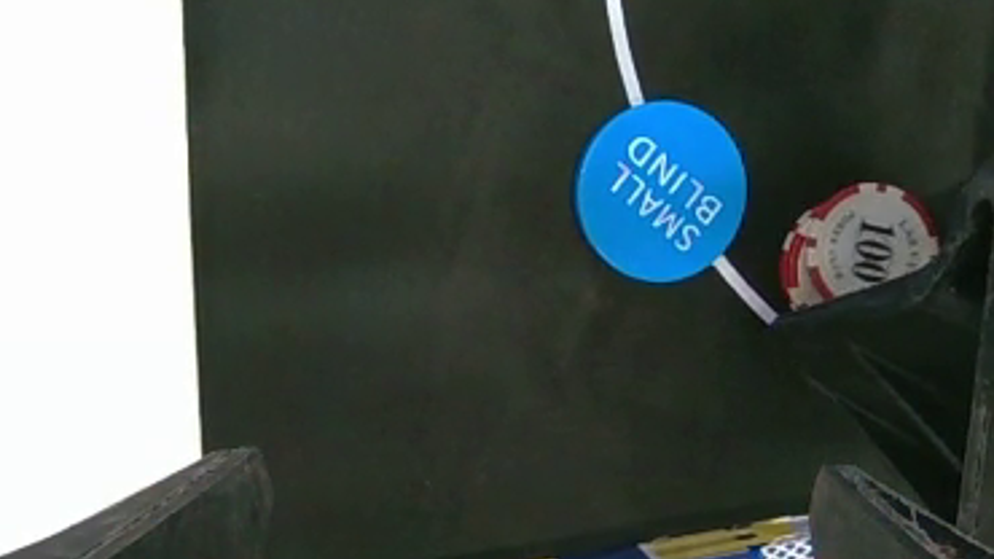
Q1. Tapping the blue disc on its right edge sends it which way, away from the centre or toward the centre of the image?
A1. toward the centre

Q2. Is the gripper's horizontal pixel coordinate larger or smaller than the red chip at pixel (858, 245)'s, when x is measured from the right edge of the camera image?
A2. larger

Q3. After the wrist spins the camera half a turn around its viewing axis, where would the red chip at pixel (858, 245) be relative to the blue disc: left or right?
A3. left

